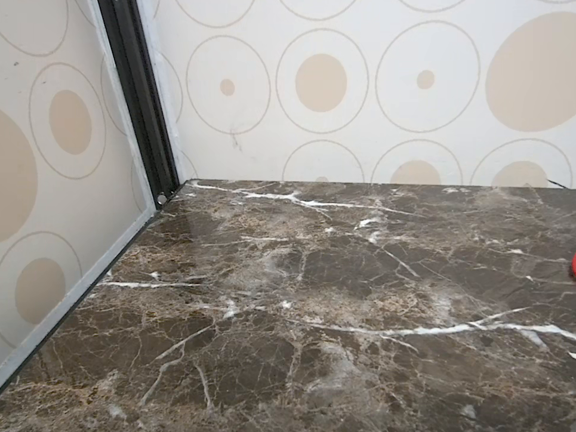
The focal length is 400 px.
<question>Report the depth value at the point at (140,215). No need to be exact. Tell me briefly.</question>
<answer>Its depth is about 0.52 metres.</answer>
<question>how far away is the point at (130,233) from the camera in this shot
No need to be exact. Tell me briefly.</question>
<answer>Somewhere near 0.50 metres.</answer>
<question>Distance of the point at (58,184) relative to the point at (140,215)? No need to be exact. Tell me briefly.</question>
<answer>It's about 0.14 metres.</answer>
